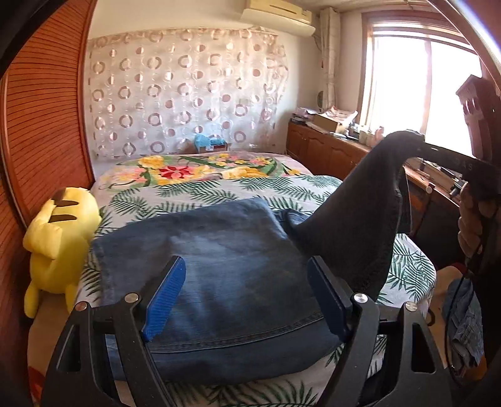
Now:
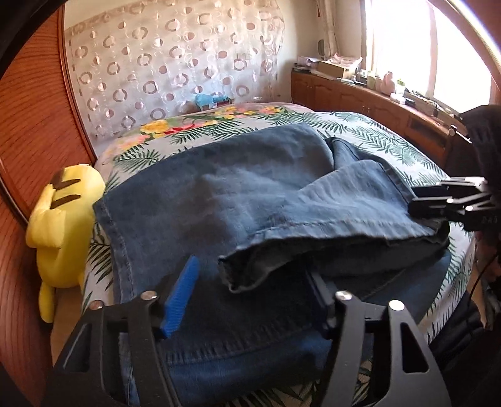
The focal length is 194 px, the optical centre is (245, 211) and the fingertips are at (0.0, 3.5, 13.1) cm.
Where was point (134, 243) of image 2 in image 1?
[117, 275]
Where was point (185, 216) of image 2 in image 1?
[153, 265]
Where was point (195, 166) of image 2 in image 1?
[165, 229]
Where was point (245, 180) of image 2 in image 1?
[198, 246]
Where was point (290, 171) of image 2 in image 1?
[236, 239]
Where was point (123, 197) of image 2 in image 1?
[113, 242]
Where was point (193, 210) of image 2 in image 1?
[159, 261]
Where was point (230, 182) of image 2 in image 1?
[187, 246]
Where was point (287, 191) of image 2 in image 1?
[229, 256]
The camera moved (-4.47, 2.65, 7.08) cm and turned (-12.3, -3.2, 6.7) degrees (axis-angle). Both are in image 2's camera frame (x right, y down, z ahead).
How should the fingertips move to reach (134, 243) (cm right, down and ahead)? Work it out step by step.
Match in image 1: (117, 275)
Lens distortion: too large to triangulate
Depth ≈ 15.4 cm
Right of the camera ≈ -10.2 cm
Down from the camera ≈ 3.0 cm
From the fingertips = (right, down, depth) - fingertips = (-10.2, 3.0, 15.4) - (0.0, 3.5, 13.1) = (-10.2, -0.5, 2.3) cm
Between the fingers? no
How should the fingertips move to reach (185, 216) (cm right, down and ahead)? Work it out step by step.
Match in image 1: (153, 265)
Lens distortion: too large to triangulate
Depth ≈ 16.3 cm
Right of the camera ≈ -5.3 cm
Down from the camera ≈ 0.5 cm
From the fingertips = (right, down, depth) - fingertips = (-5.3, 0.5, 16.3) - (0.0, 3.5, 13.1) = (-5.3, -3.0, 3.2) cm
Between the fingers? no
